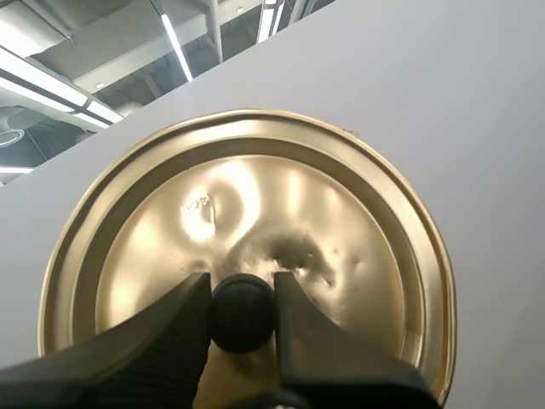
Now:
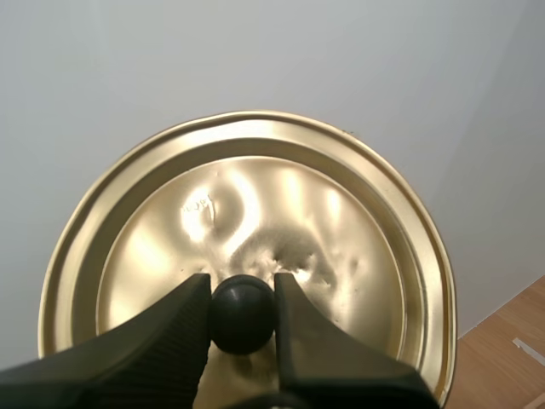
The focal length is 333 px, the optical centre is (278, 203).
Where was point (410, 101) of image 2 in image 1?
[483, 216]
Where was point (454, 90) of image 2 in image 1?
[531, 206]
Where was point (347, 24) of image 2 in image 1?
[417, 147]
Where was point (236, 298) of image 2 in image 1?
moved
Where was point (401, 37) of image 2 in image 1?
[471, 158]
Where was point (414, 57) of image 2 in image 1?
[485, 175]
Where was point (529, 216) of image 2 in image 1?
out of view
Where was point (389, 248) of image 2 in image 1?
moved
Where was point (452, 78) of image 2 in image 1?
[528, 194]
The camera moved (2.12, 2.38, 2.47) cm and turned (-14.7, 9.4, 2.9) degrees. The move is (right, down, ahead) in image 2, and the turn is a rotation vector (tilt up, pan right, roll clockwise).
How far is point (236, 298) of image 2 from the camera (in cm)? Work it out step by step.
Match in image 1: it moved, so can't triangulate
Estimated depth ≈ 11.9 cm
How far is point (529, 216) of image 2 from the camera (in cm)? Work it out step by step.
Match in image 1: out of view, so can't triangulate
Estimated depth ≈ 56.9 cm
